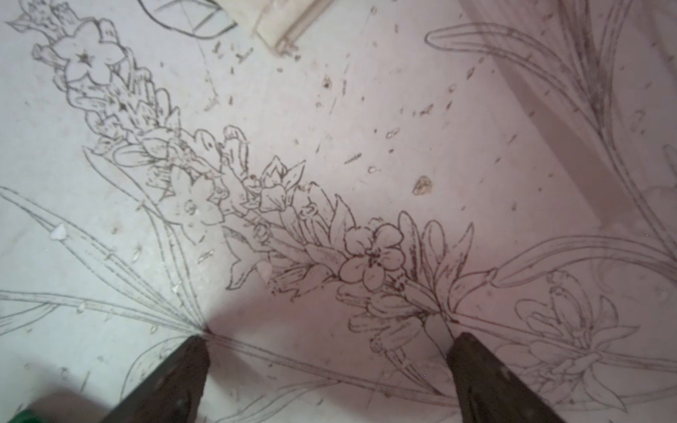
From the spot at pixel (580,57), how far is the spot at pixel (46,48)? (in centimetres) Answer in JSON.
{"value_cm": 16.8}
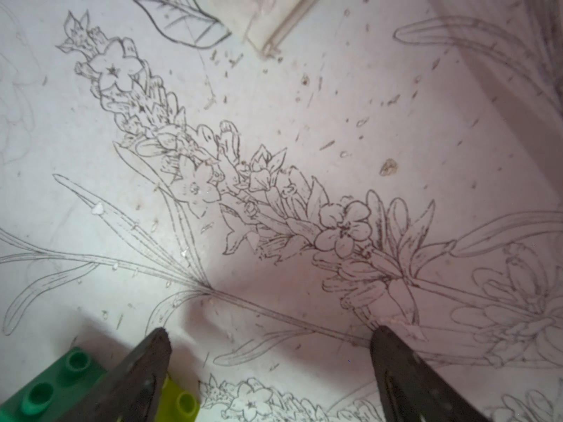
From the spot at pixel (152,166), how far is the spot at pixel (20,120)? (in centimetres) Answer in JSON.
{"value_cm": 6.3}
